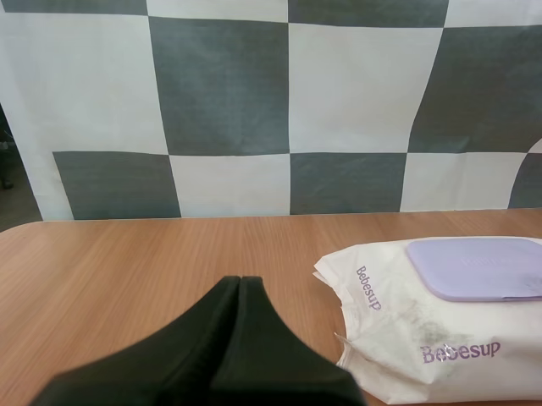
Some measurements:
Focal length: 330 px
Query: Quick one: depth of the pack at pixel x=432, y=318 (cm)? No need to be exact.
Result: 21 cm
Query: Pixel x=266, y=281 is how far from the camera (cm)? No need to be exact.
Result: 34 cm
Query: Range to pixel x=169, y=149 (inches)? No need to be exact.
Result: 17 in
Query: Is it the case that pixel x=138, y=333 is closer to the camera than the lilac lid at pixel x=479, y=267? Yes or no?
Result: No
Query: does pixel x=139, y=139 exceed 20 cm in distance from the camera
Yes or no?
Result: Yes
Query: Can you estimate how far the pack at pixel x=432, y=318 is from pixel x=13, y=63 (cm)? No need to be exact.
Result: 50 cm
